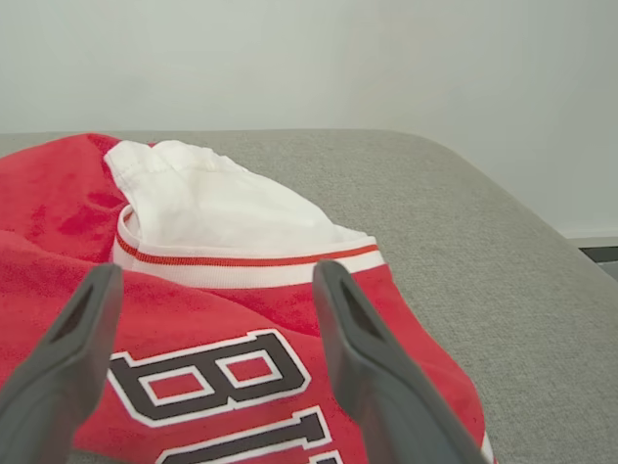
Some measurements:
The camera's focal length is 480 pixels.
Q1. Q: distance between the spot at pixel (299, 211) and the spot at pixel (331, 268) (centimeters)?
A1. They're about 14.1 cm apart.

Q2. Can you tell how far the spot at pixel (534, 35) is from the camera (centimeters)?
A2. Somewhere near 73.6 cm.

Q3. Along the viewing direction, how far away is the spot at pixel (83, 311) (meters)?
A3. 0.089 m from the camera.

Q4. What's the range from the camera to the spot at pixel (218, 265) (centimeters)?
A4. I'd say 20.2 cm.

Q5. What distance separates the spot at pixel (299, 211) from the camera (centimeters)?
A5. I'd estimate 24.7 cm.

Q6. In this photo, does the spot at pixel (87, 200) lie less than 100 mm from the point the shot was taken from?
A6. No

